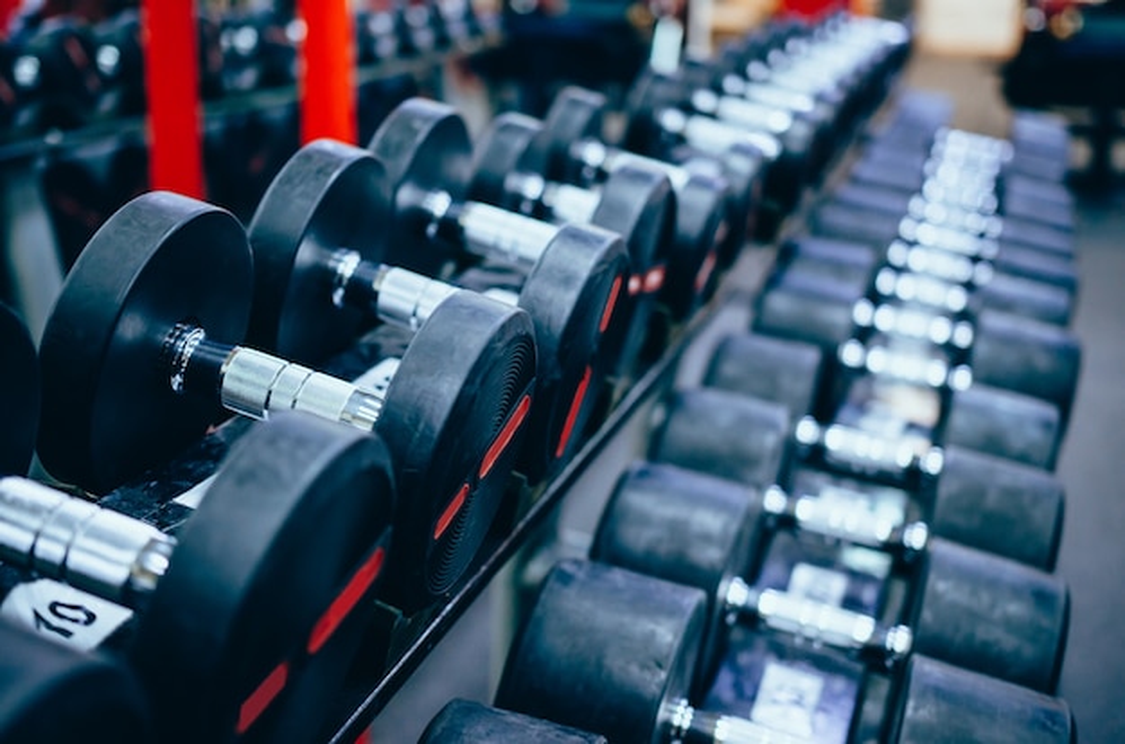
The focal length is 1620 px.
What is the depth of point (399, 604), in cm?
85.5
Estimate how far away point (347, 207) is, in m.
0.980
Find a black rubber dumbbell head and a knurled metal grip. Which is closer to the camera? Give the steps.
Black rubber dumbbell head: at (132, 336), depth ≈ 85.1 cm
Knurled metal grip: at (820, 622), depth ≈ 108.2 cm
Comparison: 85.1 < 108.2
Closer: black rubber dumbbell head
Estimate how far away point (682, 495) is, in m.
1.074
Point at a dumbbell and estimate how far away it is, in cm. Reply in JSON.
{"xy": [191, 372], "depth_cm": 87.9}
